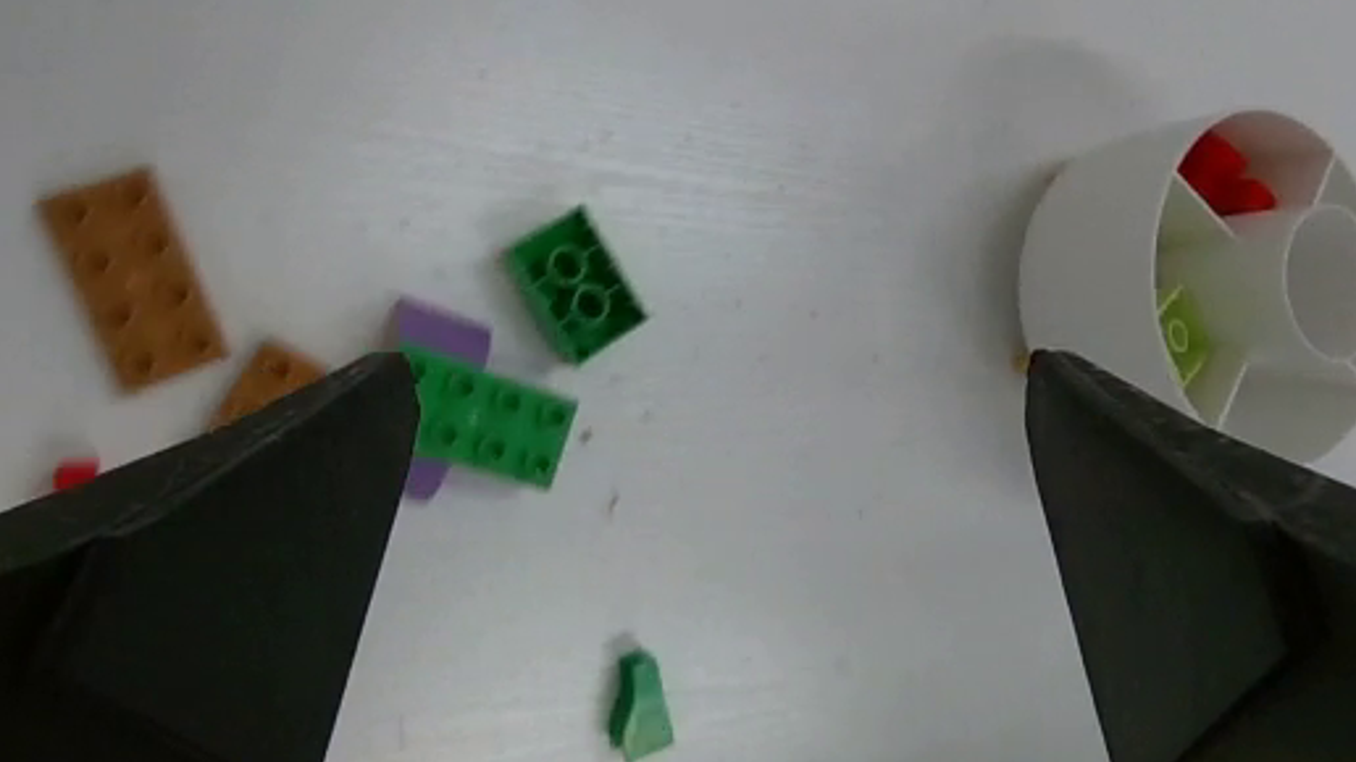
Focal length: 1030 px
Query: If the photo were a map with north at the top, would the smaller green brick at pixel (492, 424) be south of the small brown brick at pixel (111, 232)?
Result: yes
Query: If the small brown brick at pixel (111, 232) were slid straight toward the smaller green brick at pixel (492, 424), would it move left or right across the image?
Result: right
Query: If the camera were centred on the small brown brick at pixel (111, 232) and should pan to centre the smaller green brick at pixel (492, 424), which pan direction would be an error, right or left?
Result: left
